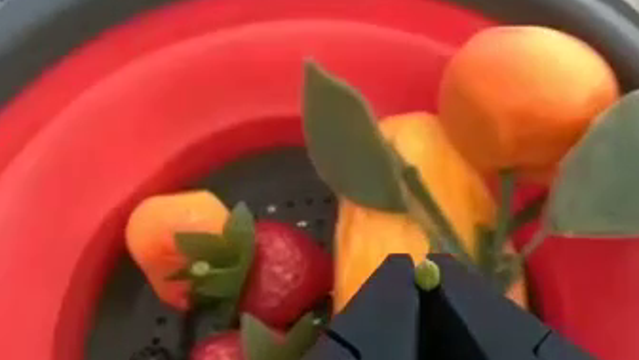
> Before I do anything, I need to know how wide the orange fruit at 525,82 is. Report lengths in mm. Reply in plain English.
The orange fruit at 525,82 has a width of 34 millimeters.
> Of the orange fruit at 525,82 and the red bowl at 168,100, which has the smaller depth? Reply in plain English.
Comparing the orange fruit at 525,82 and the red bowl at 168,100, the smaller distance from the camera belongs to the orange fruit.
